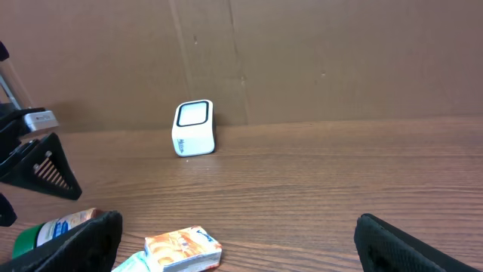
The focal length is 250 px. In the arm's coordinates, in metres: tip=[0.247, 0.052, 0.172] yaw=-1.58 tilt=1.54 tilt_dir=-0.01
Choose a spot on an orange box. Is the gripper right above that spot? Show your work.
Orange box: at (183, 250)
Going straight down, the gripper lands: below the picture
Offset right in the picture ≈ -0.083 m
Offset up in the picture ≈ 0.112 m
Picture right, in the arm's axes = (cos(yaw), sin(yaw)) = (cos(-1.58), sin(-1.58)) = (-0.009, -1.000)
Picture up, in the arm's axes = (-sin(yaw), cos(yaw)) = (1.000, -0.009)
Move = offset right × picture right + offset up × picture up = -0.083 × (-0.009, -1.000) + 0.112 × (1.000, -0.009) = (0.113, 0.082) m
New position = tip + move = (0.247, 0.052) + (0.113, 0.082) = (0.360, 0.134) m
Length of the move = √(0.113² + 0.082²) = 0.140 m
Lined up (within 0.02 m)? 0.140 ≥ 0.02, so no
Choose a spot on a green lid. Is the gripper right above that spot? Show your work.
Green lid: at (26, 242)
Going straight down, the gripper lands: below the picture
Offset right in the picture ≈ -0.266 m
Offset up in the picture ≈ 0.126 m
Picture right, in the arm's axes = (cos(yaw), sin(yaw)) = (cos(-1.58), sin(-1.58)) = (-0.009, -1.000)
Picture up, in the arm's axes = (-sin(yaw), cos(yaw)) = (1.000, -0.009)
Move = offset right × picture right + offset up × picture up = -0.266 × (-0.009, -1.000) + 0.126 × (1.000, -0.009) = (0.128, 0.265) m
New position = tip + move = (0.247, 0.052) + (0.128, 0.265) = (0.375, 0.317) m
Length of the move = √(0.128² + 0.265²) = 0.294 m
Lined up (within 0.02 m)? 0.294 ≥ 0.02, so no
